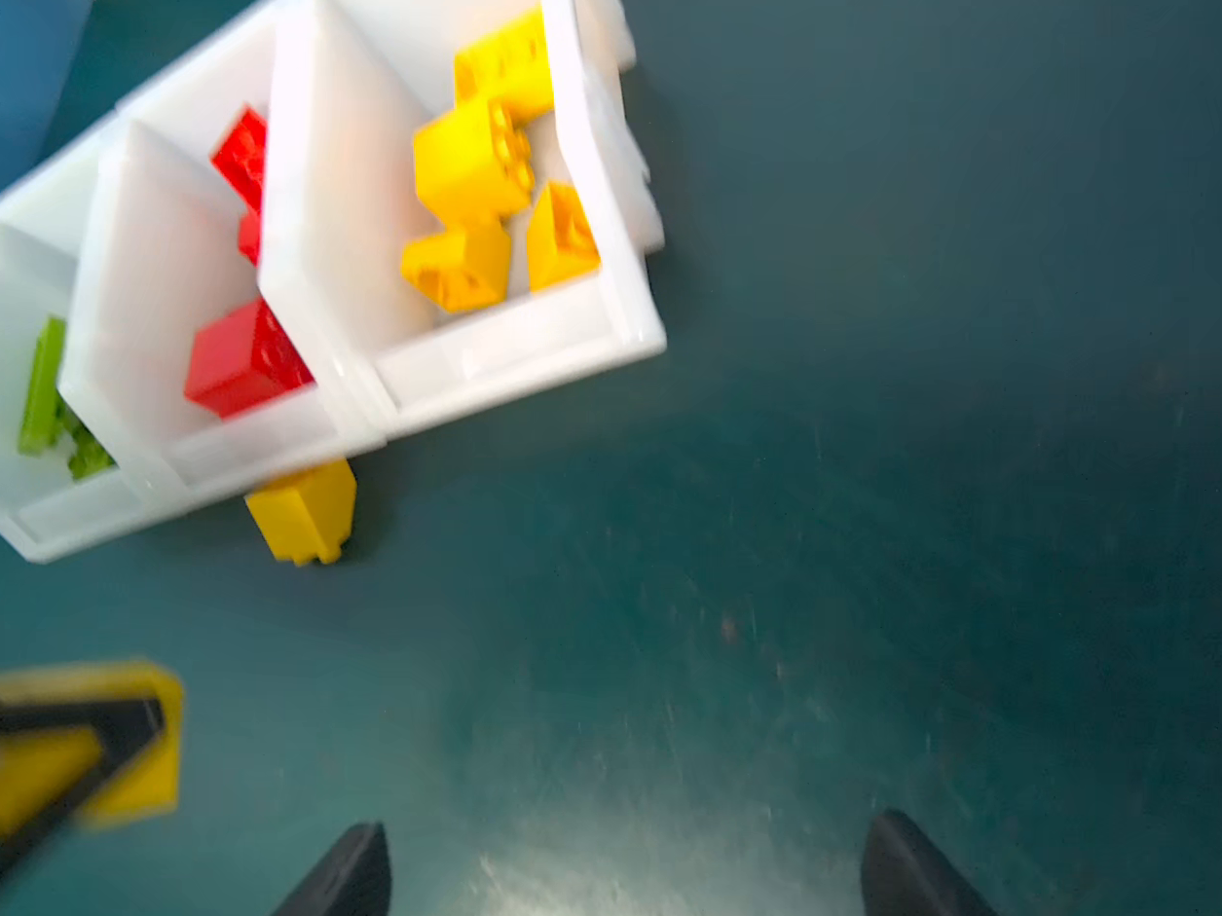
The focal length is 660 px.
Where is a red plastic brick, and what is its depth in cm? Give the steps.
Position in the image: (242, 367)
Opposite edges: (216, 321), (257, 404)
Span in the image = √((257 - 216)² + (404 - 321)²) = 93 px
Actual span ≈ 3.7 cm
Depth = focal length · actual span / span in the image = 660 · 3.7 / 93 = 26.3 cm
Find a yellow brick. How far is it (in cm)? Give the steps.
Position in the image: (470, 148)
Opposite edges: (416, 178), (529, 148)
Span in the image = √((529 - 416)² + (178 - 148)²) = 117 px
Actual span ≈ 4.9 cm
Depth = focal length · actual span / span in the image = 660 · 4.9 / 117 = 27.6 cm
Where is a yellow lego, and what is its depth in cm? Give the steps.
Position in the image: (301, 509)
Opposite edges: (295, 474), (325, 563)
Span in the image = √((325 - 295)² + (563 - 474)²) = 94 px
Actual span ≈ 3.7 cm
Depth = focal length · actual span / span in the image = 660 · 3.7 / 94 = 26.0 cm
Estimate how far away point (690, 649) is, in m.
0.215
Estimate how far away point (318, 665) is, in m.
0.280
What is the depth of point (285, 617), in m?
0.295
